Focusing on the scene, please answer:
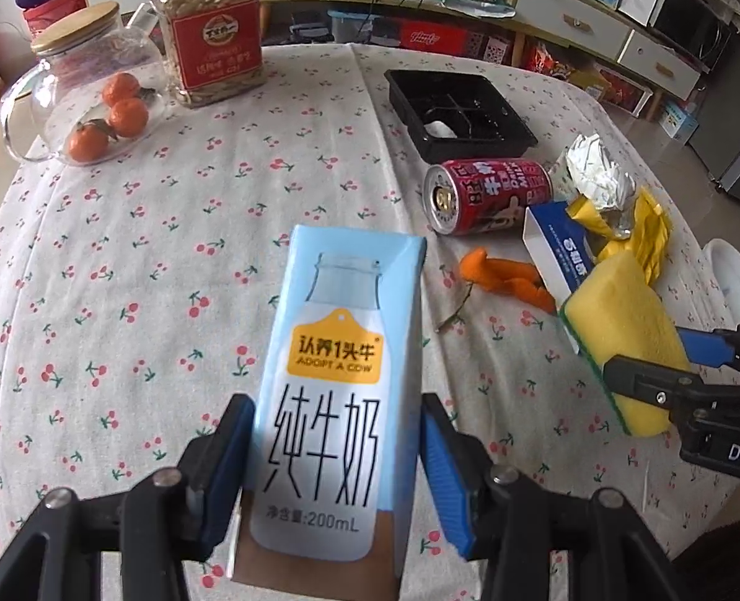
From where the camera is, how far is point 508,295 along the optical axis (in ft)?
0.819

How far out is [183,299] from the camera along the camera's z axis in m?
0.209

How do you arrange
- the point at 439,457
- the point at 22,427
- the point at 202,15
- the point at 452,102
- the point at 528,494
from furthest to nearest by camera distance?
the point at 452,102
the point at 202,15
the point at 22,427
the point at 439,457
the point at 528,494

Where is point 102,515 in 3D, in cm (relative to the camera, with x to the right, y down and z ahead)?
(-5.7, 4.7, 5.8)

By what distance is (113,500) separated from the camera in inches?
2.47

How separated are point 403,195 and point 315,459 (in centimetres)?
21.9

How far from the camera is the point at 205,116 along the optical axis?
0.295 metres

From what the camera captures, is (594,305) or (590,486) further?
(590,486)

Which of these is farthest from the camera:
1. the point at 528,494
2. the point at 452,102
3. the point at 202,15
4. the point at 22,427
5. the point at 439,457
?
the point at 452,102

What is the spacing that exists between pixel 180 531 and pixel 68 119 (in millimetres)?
332

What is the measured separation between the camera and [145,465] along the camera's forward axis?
15.9 centimetres

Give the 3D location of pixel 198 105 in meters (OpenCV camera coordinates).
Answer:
(-0.159, -0.188, 0.302)

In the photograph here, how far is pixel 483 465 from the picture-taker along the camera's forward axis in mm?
81

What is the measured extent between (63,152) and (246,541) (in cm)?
34.3

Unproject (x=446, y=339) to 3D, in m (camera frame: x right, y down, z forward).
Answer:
(0.045, 0.023, 0.221)

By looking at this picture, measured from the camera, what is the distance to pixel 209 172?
26.1 cm

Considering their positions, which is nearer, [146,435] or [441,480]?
[441,480]

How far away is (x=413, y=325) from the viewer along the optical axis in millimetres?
111

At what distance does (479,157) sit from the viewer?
11.80 inches

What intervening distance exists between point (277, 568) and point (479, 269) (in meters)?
0.190

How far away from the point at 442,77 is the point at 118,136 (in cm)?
31.4

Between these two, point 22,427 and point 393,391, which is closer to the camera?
point 393,391

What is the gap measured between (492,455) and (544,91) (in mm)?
461
